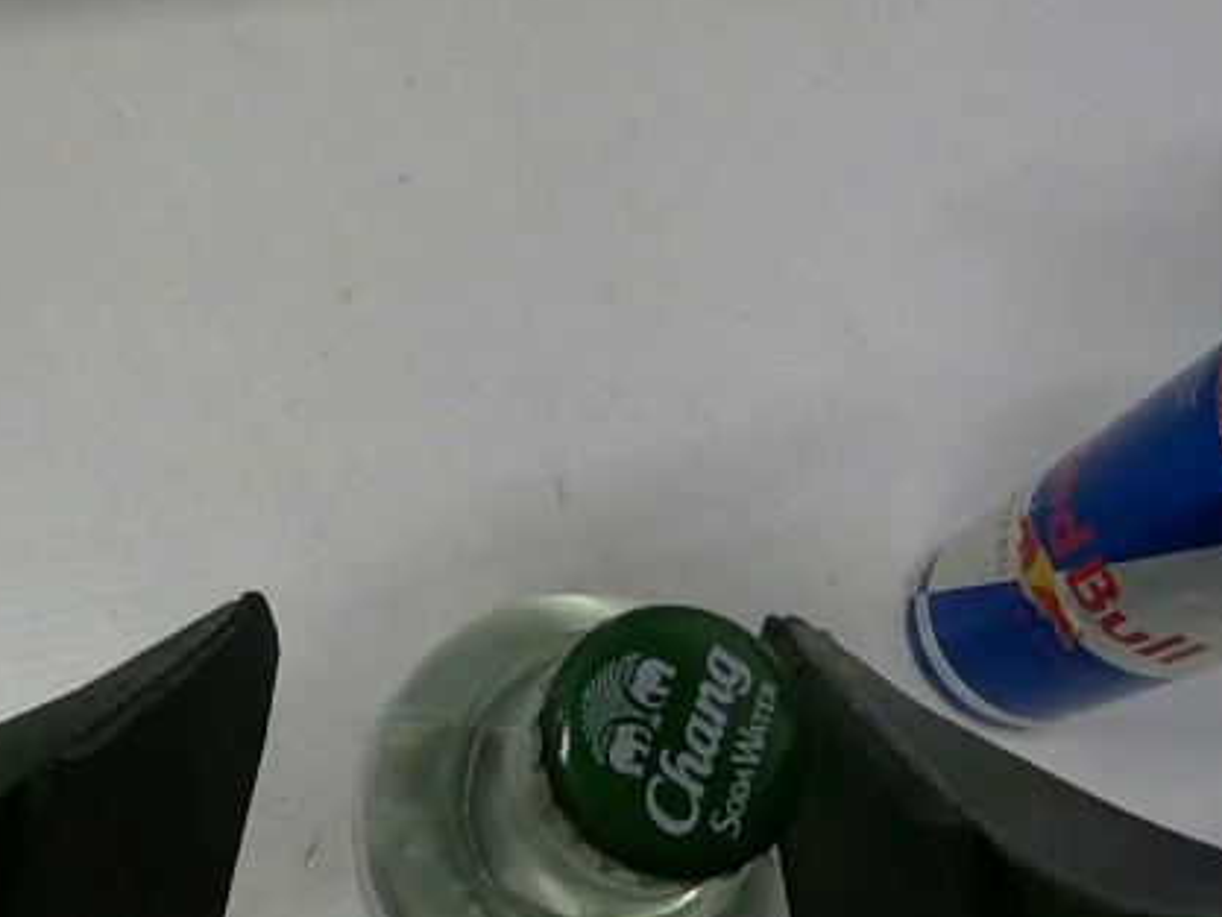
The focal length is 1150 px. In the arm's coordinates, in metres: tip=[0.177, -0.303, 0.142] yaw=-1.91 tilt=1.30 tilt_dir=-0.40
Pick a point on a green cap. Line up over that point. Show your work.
Green cap: pixel (669, 728)
Spot straight below the gripper: (512, 635)
Error right in the image ≈ 0.009 m
Error up in the image ≈ -0.020 m
Image right, in the arm's axes = (cos(yaw), sin(yaw)) = (cos(-1.91), sin(-1.91)) = (-0.333, -0.943)
Image up, in the arm's axes = (-sin(yaw), cos(yaw)) = (0.943, -0.333)
Move = error right * image right + error up * image up = 0.009 * (-0.333, -0.943) + (-0.020) * (0.943, -0.333) = (-0.022, -0.002) m
Goal = tip + move = (0.177, -0.303) + (-0.022, -0.002) = (0.155, -0.305) m
Distance to move = sqrt((-0.022)^2 + (-0.002)^2) = 0.022 m
Lined up to begin with (within 0.02 m)? 0.022 >= 0.02, so no
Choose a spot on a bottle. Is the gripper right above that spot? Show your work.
Bottle: pixel (584, 769)
Spot straight below the gripper: (512, 635)
Error right in the image ≈ 0.001 m
Error up in the image ≈ -0.024 m
Image right, in the arm's axes = (cos(yaw), sin(yaw)) = (cos(-1.91), sin(-1.91)) = (-0.333, -0.943)
Image up, in the arm's axes = (-sin(yaw), cos(yaw)) = (0.943, -0.333)
Move = error right * image right + error up * image up = 0.001 * (-0.333, -0.943) + (-0.024) * (0.943, -0.333) = (-0.023, 0.007) m
Goal = tip + move = (0.177, -0.303) + (-0.023, 0.007) = (0.154, -0.296) m
Distance to move = sqrt((-0.023)^2 + 0.007^2) = 0.024 m
Lined up (within 0.02 m)? 0.024 >= 0.02, so no
